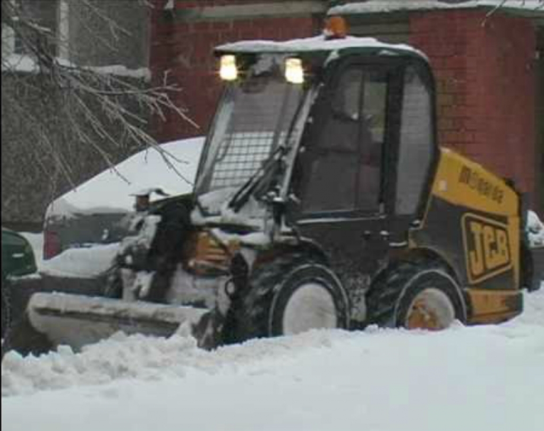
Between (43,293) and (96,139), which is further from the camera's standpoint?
(96,139)

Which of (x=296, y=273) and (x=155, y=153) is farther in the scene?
(x=155, y=153)

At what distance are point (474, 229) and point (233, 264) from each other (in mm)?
3405

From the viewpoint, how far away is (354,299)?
16703 millimetres

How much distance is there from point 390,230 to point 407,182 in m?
0.49

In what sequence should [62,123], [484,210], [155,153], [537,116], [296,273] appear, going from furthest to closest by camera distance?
1. [537,116]
2. [155,153]
3. [484,210]
4. [296,273]
5. [62,123]

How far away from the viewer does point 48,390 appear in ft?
38.5

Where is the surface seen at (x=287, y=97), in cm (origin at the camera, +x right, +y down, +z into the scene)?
(11, -82, 1642)

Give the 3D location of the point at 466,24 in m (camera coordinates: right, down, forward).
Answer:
(2.15, -2.12, 26.09)

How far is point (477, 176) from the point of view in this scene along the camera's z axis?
18422 mm

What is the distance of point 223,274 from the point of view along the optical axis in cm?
1553

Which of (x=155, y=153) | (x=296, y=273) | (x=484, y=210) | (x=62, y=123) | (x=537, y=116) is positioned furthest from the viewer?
(x=537, y=116)

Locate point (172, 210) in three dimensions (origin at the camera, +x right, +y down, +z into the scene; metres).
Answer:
(-0.69, -0.03, 16.37)

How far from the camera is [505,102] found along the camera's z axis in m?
27.3

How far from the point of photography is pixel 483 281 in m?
18.5

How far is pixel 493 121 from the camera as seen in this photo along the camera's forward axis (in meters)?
26.6

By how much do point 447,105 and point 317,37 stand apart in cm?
853

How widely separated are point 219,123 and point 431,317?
6.94 ft

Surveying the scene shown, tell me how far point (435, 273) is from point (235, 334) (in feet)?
8.65

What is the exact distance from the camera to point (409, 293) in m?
16.9

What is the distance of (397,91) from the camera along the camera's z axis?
17.1 m

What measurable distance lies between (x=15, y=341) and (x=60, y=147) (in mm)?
1482

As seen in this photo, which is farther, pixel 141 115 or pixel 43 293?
pixel 141 115
